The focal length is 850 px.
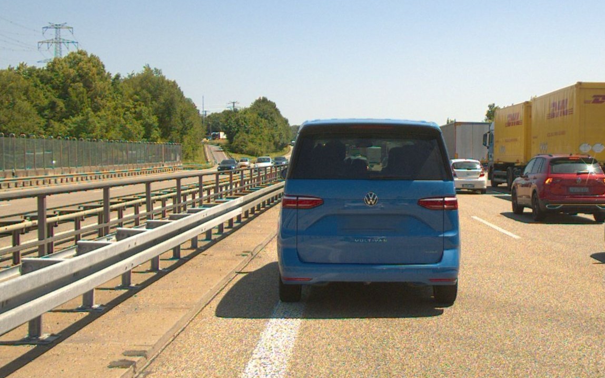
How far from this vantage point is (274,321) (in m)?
8.01

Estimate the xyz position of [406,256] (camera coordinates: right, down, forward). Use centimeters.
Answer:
(102, 63, 835)

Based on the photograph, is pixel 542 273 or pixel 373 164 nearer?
pixel 373 164

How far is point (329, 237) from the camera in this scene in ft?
27.5

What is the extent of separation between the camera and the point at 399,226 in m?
8.29

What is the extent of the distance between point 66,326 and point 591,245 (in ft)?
34.2

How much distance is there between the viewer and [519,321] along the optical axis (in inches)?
309

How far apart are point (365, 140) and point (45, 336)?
11.3ft

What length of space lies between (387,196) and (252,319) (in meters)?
1.71

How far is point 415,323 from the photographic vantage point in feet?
25.7

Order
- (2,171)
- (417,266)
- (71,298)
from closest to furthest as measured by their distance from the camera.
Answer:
(71,298) → (417,266) → (2,171)

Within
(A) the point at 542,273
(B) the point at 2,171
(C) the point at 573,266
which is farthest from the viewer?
(B) the point at 2,171

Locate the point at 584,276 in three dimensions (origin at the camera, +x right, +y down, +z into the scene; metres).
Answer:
(3.66, 1.10, 10.85)

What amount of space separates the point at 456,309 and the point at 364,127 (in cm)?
199

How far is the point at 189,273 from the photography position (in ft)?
35.1

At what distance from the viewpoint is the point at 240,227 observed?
17.5 meters

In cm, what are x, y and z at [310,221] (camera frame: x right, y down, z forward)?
(9, 31, 842)

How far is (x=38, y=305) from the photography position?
5.71m

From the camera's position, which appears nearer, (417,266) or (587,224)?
(417,266)

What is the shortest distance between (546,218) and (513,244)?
6.96m

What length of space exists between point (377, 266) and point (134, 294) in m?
2.58

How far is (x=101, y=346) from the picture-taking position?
672 cm
